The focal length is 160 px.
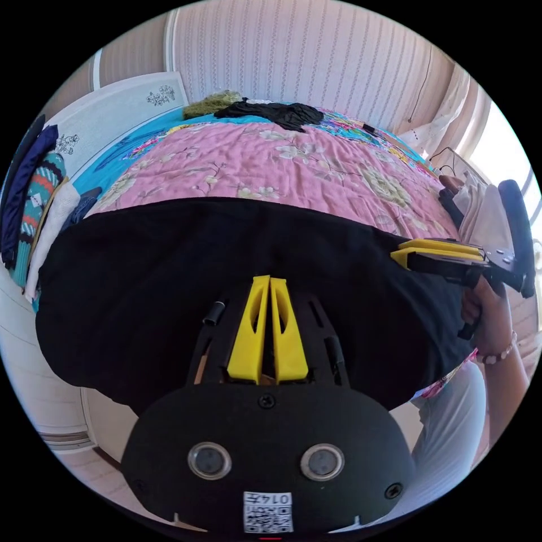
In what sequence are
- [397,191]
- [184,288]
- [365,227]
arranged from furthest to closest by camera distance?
[397,191]
[365,227]
[184,288]

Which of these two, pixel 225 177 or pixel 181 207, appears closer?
pixel 181 207

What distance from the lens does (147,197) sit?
0.290m

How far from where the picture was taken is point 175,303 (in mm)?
174

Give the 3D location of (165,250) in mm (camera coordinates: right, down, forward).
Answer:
(-159, -37, 197)

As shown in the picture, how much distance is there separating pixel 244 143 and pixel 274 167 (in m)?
0.213

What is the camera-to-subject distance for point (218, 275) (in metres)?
0.197

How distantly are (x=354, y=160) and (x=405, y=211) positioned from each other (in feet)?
0.969

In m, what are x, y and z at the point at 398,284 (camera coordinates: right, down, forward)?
(0.214, 0.014, 0.226)

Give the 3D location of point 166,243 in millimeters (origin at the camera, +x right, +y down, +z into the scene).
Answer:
(-160, -48, 200)

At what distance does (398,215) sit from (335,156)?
334 mm

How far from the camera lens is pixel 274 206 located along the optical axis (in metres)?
0.267

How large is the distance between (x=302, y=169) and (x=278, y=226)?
285 mm

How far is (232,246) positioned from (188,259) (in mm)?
64

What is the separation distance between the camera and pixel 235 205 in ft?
0.809

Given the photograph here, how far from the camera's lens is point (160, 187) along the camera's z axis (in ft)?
1.016

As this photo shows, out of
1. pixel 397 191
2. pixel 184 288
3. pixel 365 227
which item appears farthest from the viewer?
pixel 397 191

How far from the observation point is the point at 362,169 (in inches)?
18.21

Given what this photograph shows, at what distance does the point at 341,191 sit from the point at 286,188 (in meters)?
0.167

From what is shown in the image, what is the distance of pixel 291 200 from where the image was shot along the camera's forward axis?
31.8 centimetres

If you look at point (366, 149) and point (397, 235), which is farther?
point (366, 149)

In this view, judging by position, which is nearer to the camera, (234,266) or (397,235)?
(234,266)

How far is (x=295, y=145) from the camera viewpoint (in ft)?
1.563
